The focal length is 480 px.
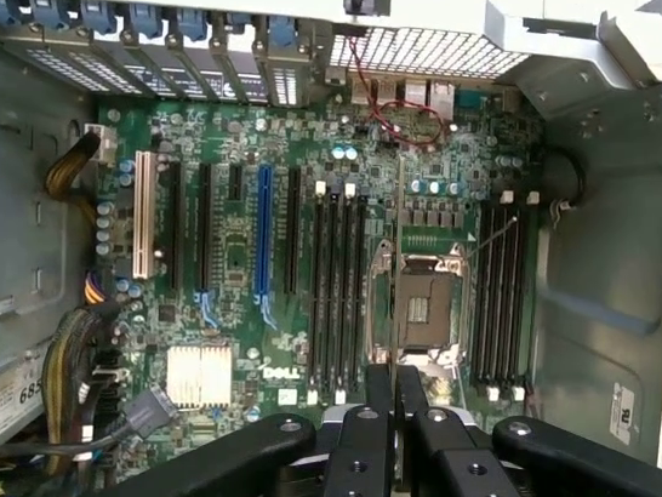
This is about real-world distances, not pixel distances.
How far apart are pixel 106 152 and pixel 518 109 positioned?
29.6cm

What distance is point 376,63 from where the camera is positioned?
0.271 metres

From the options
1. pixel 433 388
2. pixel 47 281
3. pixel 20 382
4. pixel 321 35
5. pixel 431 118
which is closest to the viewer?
pixel 321 35

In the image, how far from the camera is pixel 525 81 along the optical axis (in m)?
0.276

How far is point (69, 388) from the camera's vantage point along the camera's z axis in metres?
0.269

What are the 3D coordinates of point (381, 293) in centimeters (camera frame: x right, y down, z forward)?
(3.8, 3.4, 35.5)

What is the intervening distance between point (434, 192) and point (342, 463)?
0.281 meters

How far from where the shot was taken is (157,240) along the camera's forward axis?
0.340 m

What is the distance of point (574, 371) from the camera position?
1.032ft

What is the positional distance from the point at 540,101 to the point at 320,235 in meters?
0.171

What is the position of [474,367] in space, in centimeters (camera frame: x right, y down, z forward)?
(11.1, 9.2, 36.5)

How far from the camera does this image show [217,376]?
347 mm

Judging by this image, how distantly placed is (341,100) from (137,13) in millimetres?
158

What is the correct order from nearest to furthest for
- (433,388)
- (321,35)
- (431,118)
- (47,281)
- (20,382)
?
(321,35), (20,382), (47,281), (431,118), (433,388)

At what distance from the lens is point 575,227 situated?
319mm

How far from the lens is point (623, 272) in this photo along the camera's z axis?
0.870 feet

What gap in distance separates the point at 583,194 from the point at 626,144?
5.3cm

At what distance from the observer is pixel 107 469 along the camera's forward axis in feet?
1.144

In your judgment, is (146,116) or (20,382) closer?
(20,382)

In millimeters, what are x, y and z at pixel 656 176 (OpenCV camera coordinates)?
(168, -37, 236)

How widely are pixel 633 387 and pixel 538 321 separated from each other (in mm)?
111

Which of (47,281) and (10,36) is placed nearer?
(10,36)
